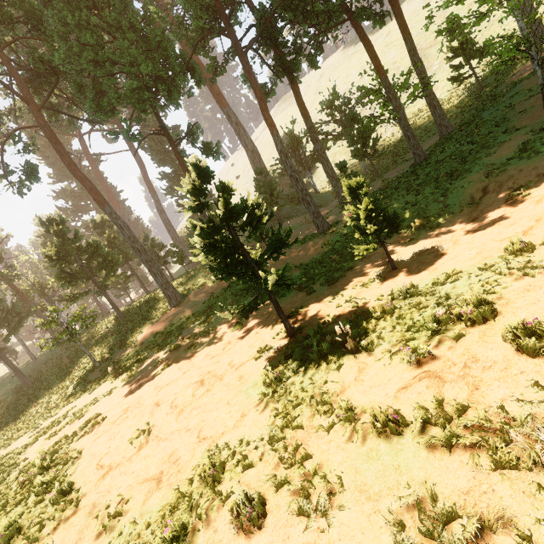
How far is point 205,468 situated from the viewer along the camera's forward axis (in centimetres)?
551

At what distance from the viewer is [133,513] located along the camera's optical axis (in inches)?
211

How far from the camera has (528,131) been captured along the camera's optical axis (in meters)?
13.0

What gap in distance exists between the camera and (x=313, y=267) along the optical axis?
15898mm

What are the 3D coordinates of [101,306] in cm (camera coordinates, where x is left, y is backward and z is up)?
(2722, -4344, -550)

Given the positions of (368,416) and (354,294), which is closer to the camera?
(368,416)

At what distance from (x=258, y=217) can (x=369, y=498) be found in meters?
6.78

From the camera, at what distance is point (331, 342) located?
7.46m

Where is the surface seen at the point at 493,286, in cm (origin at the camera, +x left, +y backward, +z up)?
(-474, -582, -32)

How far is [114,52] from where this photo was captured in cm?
1683

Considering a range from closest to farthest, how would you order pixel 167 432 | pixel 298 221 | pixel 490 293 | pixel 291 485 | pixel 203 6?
pixel 291 485
pixel 490 293
pixel 167 432
pixel 203 6
pixel 298 221

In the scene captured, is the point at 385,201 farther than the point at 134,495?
Yes

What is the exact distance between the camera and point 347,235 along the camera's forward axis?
1680cm

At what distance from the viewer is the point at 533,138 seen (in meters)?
12.1

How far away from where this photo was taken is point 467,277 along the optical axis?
22.1ft

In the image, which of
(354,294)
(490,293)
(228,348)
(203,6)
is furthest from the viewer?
(203,6)

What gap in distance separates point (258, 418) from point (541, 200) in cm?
1036

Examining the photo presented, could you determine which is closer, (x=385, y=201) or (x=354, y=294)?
(x=354, y=294)

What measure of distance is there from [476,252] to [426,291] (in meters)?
2.14

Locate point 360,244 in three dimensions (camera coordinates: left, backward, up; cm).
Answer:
(-493, -1509, 153)

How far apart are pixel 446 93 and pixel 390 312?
3395 cm

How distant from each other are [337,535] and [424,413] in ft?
6.55

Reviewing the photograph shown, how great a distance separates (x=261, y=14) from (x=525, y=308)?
22211mm
